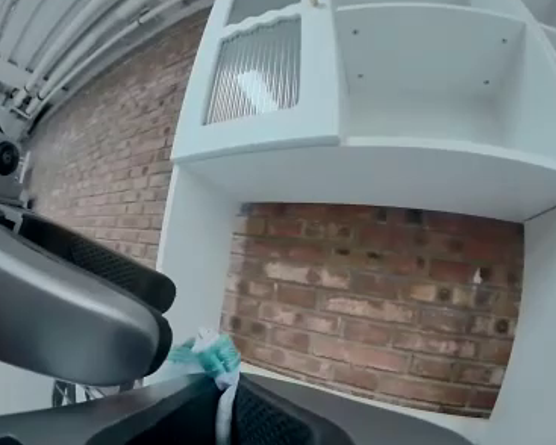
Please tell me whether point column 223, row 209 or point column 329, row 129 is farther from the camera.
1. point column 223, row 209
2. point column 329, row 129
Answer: 1
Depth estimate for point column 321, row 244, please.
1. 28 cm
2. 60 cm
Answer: 2
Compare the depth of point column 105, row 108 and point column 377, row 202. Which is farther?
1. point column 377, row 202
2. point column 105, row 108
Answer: 2
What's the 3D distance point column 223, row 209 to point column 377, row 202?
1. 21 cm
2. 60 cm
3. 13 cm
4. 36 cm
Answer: 4
